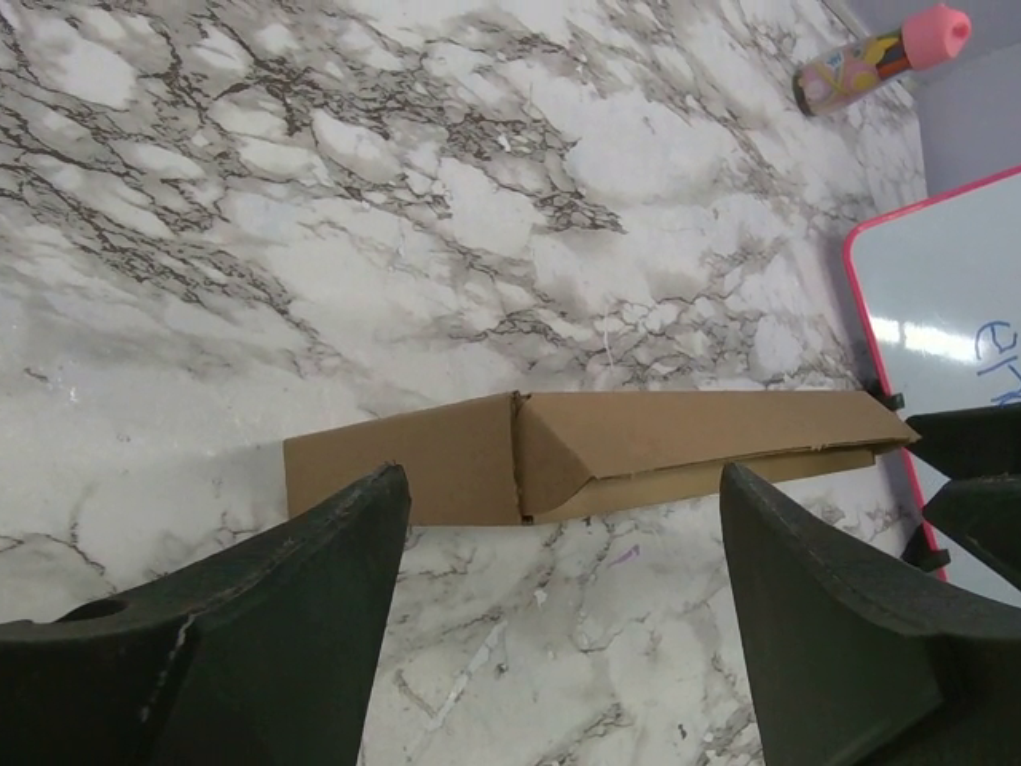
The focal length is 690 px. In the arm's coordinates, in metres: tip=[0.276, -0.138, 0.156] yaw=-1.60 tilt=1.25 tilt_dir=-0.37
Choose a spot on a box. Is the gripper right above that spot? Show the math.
Box: pixel (516, 458)
Where the gripper would land: (515, 483)
Error right in the picture ≈ 0.001 m
Error up in the picture ≈ 0.006 m
Picture right, in the arm's axes = (cos(yaw), sin(yaw)) = (cos(-1.60), sin(-1.60)) = (-0.029, -1.000)
Picture up, in the arm's axes = (-sin(yaw), cos(yaw)) = (1.000, -0.029)
Move = error right × picture right + error up × picture up = 0.001 × (-0.029, -1.000) + 0.006 × (1.000, -0.029) = (0.006, -0.001) m
Target = tip + move = (0.276, -0.138) + (0.006, -0.001) = (0.282, -0.139) m
Length of the move = √(0.006² + (-0.001)²) = 0.006 m
Lined up (within 0.02 m)? 0.006 < 0.02, so yes
